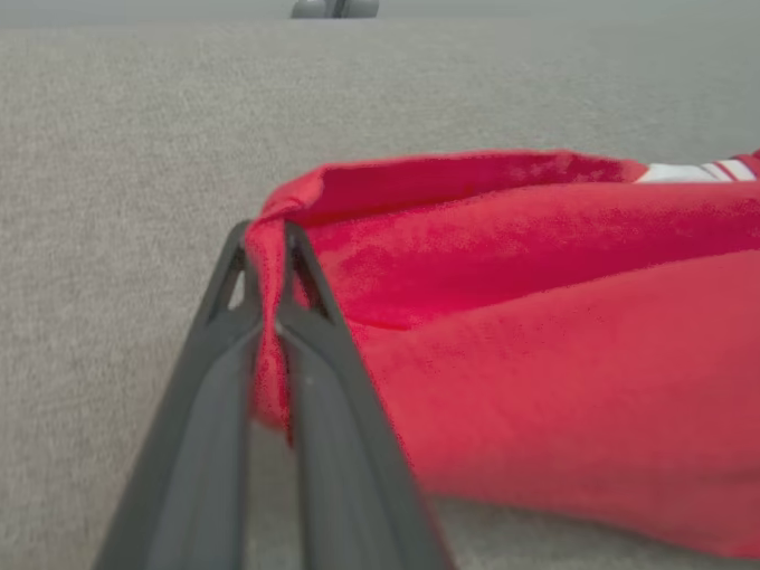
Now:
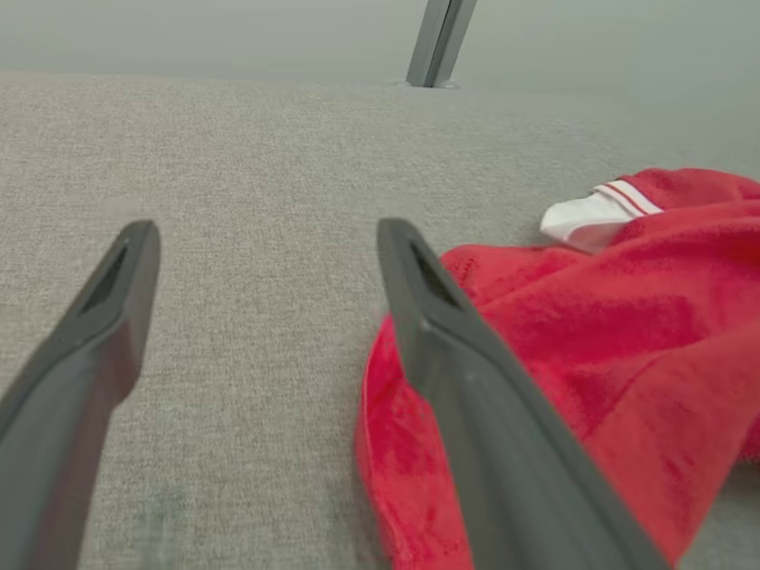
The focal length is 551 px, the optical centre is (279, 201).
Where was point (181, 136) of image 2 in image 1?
[24, 157]
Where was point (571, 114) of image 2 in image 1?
[536, 52]
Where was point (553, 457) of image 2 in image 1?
on the gripper
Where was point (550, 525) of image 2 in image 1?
on the gripper
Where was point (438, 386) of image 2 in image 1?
on the gripper
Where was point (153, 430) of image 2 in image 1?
out of view
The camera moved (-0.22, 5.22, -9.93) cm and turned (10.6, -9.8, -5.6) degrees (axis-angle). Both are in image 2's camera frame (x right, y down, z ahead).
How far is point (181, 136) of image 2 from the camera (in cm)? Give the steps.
Match in image 1: (24, 157)
Lens distortion: small
With the camera's turn undone = (24, 157) rotated by (-10.6, 9.8, 5.6) degrees = (132, 240)
Parallax in y = 240 - 136 = 104 px
Pixels from centre = 240 - 201 = 39 px
Depth = (focal length * move down - pixels from centre * move ahead) / parallax = (551 * 5.22 - 39 * (-9.93)) / 104 = (2876.22 - (-387.27)) / 104 = 3263.49 / 104 = 31.4 cm
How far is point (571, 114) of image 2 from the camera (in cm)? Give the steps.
Match in image 1: (536, 52)
Lens distortion: small
With the camera's turn undone = (536, 52) rotated by (-10.6, 9.8, 5.6) degrees = (662, 180)
Parallax in x = 662 - 571 = 91 px
Pixels from centre = 662 - 279 = 383 px
Depth = (focal length * move right - pixels from centre * move ahead) / parallax = (551 * (-0.22) - 383 * (-9.93)) / 91 = (-121.22 - (-3803.19)) / 91 = 3681.97 / 91 = 40.5 cm
